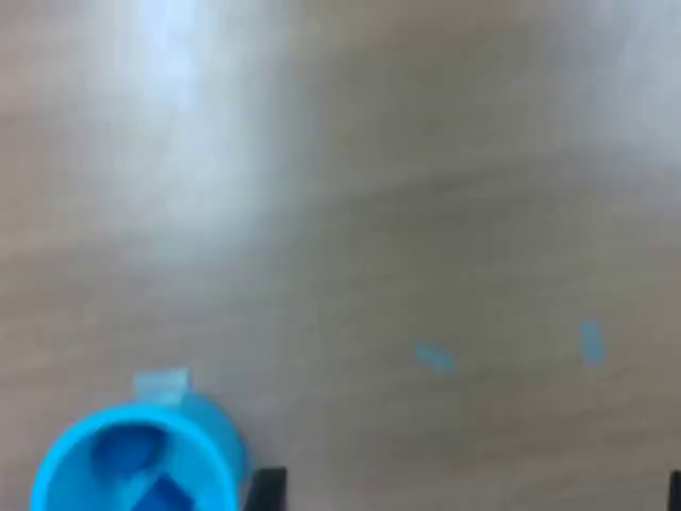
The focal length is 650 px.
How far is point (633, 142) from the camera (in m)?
0.380
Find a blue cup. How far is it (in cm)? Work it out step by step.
Location: (139, 468)
Endpoints: (56, 440), (243, 440)
Size in pixels = 243 - 56 = 187 px
Physical size ~ 10.3 cm
Distance = focal length * physical size / size in pixels = 650 * 10.3 / 187 = 35.8 cm
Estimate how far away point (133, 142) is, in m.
0.377
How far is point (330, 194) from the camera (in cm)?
37.9
